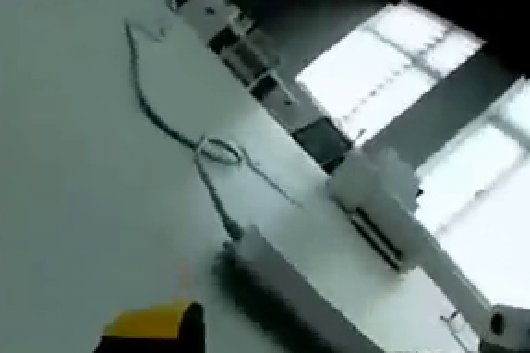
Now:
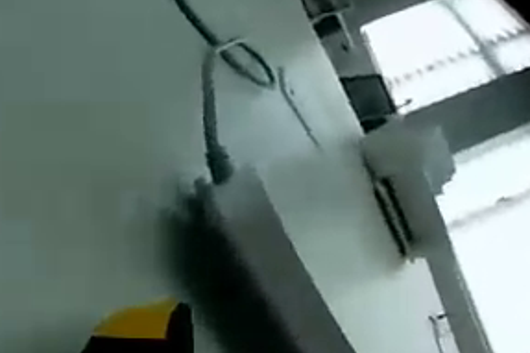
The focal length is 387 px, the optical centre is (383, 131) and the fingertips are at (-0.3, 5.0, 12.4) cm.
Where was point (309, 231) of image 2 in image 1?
[309, 265]
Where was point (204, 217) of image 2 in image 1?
[235, 264]
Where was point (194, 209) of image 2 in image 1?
[228, 261]
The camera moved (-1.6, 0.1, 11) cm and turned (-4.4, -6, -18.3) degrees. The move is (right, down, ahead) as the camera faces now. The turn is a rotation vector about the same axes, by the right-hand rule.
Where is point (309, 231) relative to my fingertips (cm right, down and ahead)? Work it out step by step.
Match in image 1: (309, 265)
Lens distortion: small
With the camera's turn undone = (309, 265) rotated by (4.4, 6, 18.3) degrees = (319, 208)
Parallax in y = 208 - 231 = -23 px
Pixels from centre = 208 - 131 = 77 px
Depth = (focal length * move down - pixels from centre * move ahead) / parallax = (387 * 0.1 - 77 * 11) / (-23) = (38.7 - 847) / (-23) = -808.3 / (-23) = 35.1 cm
Right of the camera: about -7.0 cm
Down from the camera: about 9.5 cm
Offset = (right, down, depth) - fingertips = (-7.0, 9.5, 35.1) - (-0.3, 5.0, 12.4) = (-6.7, 4.5, 22.7) cm
Between the fingers? no
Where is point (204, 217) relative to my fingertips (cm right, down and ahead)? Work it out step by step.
Match in image 1: (235, 264)
Lens distortion: too large to triangulate
Depth by eye: about 18.8 cm
Right of the camera: about -9.6 cm
Down from the camera: about 4.6 cm
Offset = (right, down, depth) - fingertips = (-9.6, 4.6, 18.8) - (-0.3, 5.0, 12.4) = (-9.3, -0.4, 6.4) cm
Between the fingers? no
